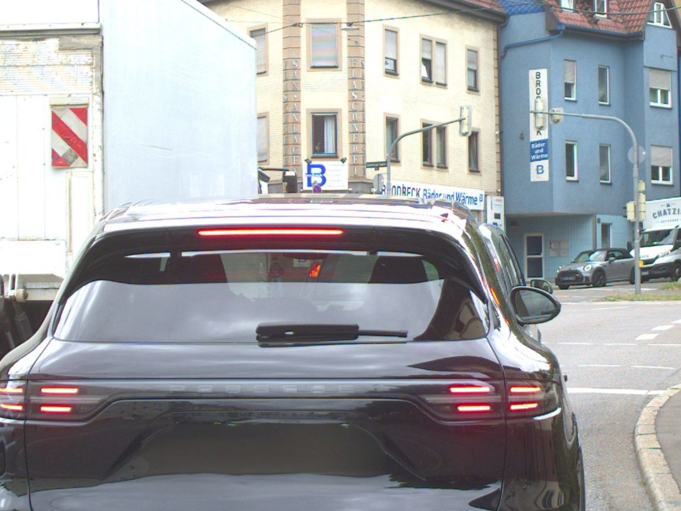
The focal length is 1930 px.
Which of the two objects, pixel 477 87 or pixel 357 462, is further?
pixel 477 87

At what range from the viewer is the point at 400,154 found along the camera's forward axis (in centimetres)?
7049

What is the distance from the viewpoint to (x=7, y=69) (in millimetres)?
13241

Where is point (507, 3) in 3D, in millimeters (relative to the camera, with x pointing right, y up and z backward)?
(6725, 10060, -77721)

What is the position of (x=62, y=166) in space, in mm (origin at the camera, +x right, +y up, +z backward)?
(-1903, 606, -13186)

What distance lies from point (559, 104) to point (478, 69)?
42.3 feet

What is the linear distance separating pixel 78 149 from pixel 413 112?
58.6m

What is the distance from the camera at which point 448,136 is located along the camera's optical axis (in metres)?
73.9

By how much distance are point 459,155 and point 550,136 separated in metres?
5.11

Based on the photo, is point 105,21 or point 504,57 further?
point 504,57

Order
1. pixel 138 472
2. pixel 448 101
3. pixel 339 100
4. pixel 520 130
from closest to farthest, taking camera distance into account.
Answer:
pixel 138 472 → pixel 339 100 → pixel 448 101 → pixel 520 130

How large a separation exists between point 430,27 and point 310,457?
67.9 meters

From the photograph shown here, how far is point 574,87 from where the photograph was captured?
78.3 metres

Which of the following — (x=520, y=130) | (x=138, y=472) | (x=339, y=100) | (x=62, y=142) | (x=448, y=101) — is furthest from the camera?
(x=520, y=130)

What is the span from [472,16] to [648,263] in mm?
12014

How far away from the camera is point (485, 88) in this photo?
76390mm

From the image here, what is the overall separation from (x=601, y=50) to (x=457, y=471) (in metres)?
75.4

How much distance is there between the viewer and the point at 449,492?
18.6 ft

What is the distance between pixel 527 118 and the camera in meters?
78.8

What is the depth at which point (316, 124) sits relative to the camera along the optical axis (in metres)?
69.0

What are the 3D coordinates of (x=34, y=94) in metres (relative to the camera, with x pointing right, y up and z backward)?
(-2.10, 1.09, -13.21)

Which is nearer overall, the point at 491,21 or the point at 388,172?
the point at 388,172

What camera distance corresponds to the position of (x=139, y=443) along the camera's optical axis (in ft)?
18.0
